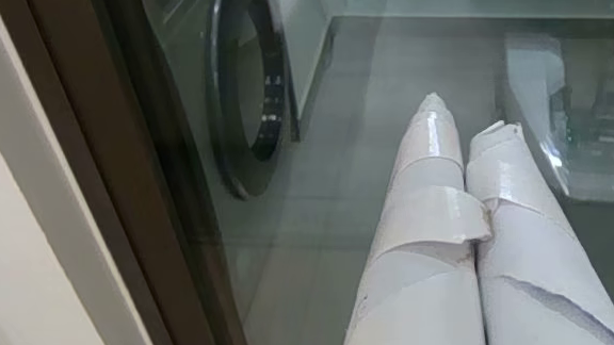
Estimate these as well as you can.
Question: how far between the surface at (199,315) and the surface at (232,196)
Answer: 23.6 centimetres.

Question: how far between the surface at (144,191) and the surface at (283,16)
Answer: 30.8 centimetres.

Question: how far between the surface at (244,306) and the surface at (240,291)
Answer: 3.6 centimetres.

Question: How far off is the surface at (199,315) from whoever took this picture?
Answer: 107.6 centimetres.

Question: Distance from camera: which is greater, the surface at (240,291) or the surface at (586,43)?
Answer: The surface at (240,291).

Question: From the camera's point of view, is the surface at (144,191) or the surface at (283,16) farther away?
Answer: The surface at (144,191).

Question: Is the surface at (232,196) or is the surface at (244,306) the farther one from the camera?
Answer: The surface at (244,306).

